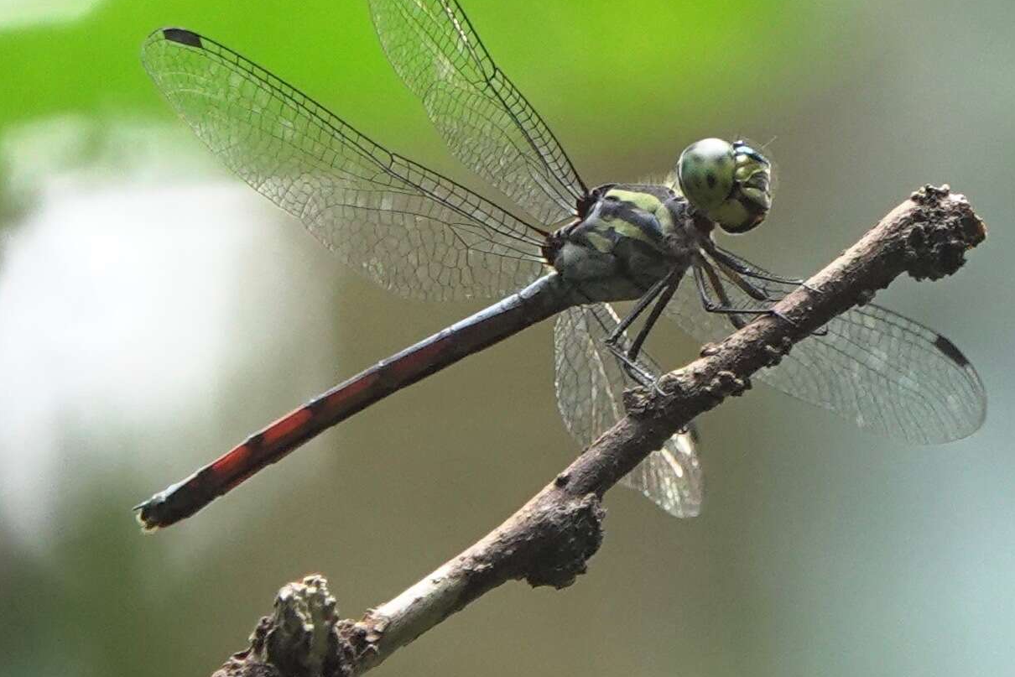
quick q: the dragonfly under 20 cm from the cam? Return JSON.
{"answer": true}

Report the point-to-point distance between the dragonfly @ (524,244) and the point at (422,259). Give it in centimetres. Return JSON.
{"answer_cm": 0.6}

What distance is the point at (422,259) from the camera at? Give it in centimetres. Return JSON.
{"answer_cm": 10.4}

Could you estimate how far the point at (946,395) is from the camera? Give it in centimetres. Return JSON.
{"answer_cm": 9.5}

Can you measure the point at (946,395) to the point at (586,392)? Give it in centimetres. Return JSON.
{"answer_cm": 2.1}

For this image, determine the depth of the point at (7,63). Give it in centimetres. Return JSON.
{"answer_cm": 8.9}

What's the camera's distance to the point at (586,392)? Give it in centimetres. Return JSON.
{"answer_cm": 10.2}

